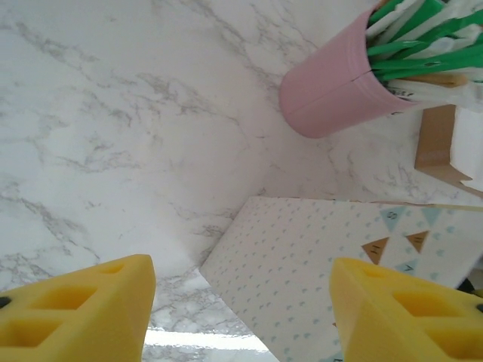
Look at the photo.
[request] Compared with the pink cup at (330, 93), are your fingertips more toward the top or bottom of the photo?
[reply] Bottom.
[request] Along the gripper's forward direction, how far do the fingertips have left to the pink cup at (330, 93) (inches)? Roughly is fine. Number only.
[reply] 10
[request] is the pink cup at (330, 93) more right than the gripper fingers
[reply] Yes.
